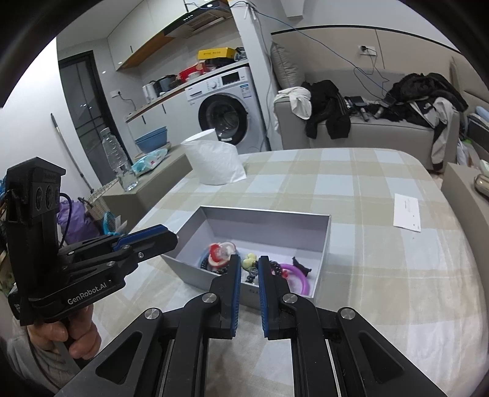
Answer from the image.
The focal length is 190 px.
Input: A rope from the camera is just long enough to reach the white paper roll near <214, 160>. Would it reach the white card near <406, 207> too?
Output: yes
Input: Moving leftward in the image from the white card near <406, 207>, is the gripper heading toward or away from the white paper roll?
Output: toward
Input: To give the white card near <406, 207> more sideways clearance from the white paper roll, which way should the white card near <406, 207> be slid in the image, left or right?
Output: right
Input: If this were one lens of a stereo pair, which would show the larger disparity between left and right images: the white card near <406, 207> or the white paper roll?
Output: the white card
